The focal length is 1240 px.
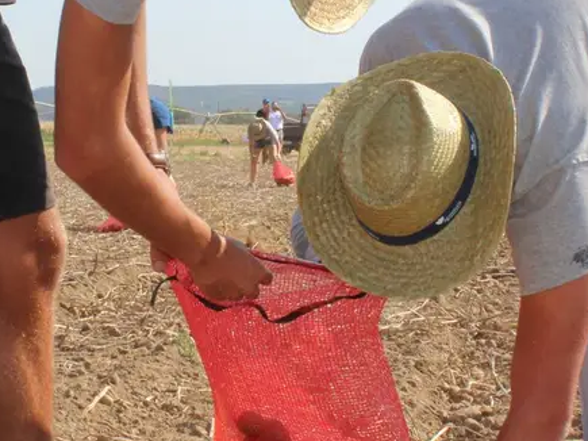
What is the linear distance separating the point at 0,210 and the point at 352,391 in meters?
0.87

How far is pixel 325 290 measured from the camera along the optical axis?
257 centimetres

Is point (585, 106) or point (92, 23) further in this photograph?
point (585, 106)

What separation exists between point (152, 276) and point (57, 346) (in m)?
1.89

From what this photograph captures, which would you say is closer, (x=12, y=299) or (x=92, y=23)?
(x=92, y=23)

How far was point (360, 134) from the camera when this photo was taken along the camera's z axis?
207 centimetres

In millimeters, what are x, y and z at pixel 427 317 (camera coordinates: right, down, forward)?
(585, 423, 5544)

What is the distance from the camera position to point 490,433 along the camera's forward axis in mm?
3841

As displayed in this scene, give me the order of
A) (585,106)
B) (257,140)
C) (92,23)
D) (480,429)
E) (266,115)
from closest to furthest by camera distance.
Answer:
(92,23) → (585,106) → (480,429) → (257,140) → (266,115)

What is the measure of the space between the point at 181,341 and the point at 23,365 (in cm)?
247

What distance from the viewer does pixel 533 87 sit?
217 cm

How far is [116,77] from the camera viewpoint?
192 centimetres

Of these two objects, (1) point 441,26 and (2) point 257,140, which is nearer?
(1) point 441,26

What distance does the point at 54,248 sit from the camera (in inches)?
97.1

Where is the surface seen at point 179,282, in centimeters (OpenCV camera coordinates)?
(-25, 13, 267)

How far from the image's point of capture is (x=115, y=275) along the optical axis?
692 cm

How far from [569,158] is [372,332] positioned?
2.26 feet

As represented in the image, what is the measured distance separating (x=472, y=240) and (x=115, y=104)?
0.65 m

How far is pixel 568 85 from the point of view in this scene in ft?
7.15

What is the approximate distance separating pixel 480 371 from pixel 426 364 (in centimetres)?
20

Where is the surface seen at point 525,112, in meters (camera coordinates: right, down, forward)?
(0.39, -0.18, 2.15)

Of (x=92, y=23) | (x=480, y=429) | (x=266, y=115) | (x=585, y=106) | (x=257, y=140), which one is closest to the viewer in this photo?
(x=92, y=23)

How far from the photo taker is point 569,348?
87.6 inches
